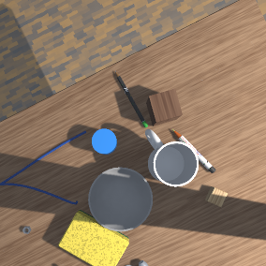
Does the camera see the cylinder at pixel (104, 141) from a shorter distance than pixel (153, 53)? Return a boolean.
True
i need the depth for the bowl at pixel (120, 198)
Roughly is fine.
Depth: 41 centimeters.
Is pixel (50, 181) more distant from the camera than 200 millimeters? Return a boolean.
True
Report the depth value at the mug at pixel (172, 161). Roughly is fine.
About 43 centimeters from the camera.
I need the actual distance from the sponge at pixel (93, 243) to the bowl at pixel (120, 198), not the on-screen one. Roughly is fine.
It's about 9 centimeters.
